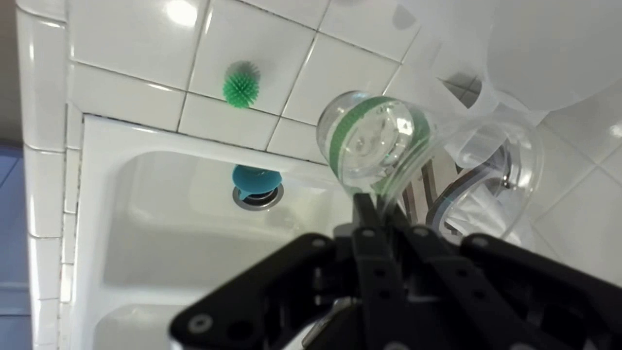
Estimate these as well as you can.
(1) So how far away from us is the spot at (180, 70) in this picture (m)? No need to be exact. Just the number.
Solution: 0.38
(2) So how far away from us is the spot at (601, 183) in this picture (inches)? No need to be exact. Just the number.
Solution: 18
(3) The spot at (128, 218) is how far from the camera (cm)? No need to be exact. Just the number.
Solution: 75
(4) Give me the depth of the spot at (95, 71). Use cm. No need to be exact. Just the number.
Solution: 36
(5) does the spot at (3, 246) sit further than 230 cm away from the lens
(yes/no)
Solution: No.
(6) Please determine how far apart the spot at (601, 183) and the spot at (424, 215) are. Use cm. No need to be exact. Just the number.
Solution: 22
